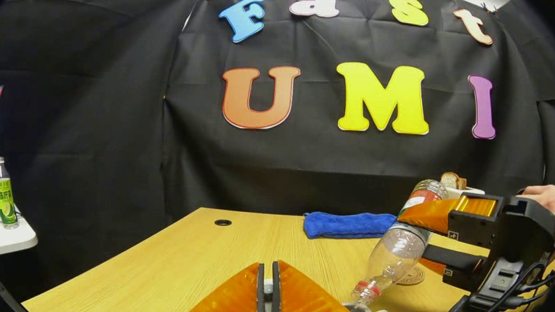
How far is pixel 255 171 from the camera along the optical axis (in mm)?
784

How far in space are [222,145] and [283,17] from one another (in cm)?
73.0

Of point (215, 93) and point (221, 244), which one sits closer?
point (221, 244)

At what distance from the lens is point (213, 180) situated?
2.732 ft

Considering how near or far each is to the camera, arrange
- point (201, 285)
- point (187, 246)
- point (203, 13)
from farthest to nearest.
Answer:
1. point (203, 13)
2. point (187, 246)
3. point (201, 285)

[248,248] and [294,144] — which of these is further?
[294,144]

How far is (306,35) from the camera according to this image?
80.6 centimetres

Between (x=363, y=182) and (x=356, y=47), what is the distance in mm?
594

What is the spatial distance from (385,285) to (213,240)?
16.74 inches

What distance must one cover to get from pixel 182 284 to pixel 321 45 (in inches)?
37.69

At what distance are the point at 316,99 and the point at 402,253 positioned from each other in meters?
0.688

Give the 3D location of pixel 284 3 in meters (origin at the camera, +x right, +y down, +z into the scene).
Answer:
(0.040, -0.856, 0.839)

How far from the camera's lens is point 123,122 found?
0.687 meters

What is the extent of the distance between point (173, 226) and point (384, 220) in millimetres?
632

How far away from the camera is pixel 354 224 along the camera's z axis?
58.7cm

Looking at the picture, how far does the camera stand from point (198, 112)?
84.7 centimetres

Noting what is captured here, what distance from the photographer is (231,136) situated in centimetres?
81.6

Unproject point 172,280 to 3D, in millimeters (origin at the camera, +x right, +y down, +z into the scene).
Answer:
(-173, 229, 280)

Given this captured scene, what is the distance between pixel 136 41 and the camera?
2.247 ft

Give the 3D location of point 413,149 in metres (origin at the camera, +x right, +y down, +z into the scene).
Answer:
(0.473, -0.034, 0.670)

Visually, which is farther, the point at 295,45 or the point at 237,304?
the point at 295,45

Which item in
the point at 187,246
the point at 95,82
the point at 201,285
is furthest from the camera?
the point at 95,82

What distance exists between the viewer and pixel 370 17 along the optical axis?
0.728 meters
